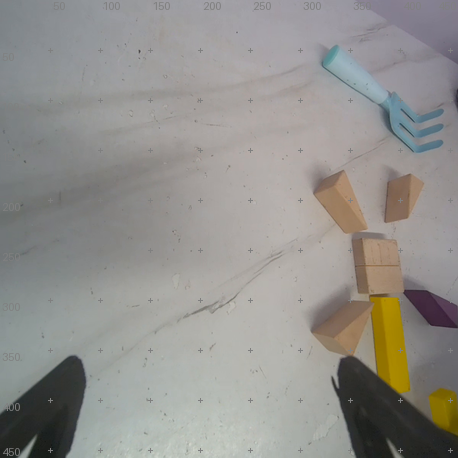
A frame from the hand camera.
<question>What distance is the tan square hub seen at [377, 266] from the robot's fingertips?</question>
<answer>27.2 centimetres</answer>
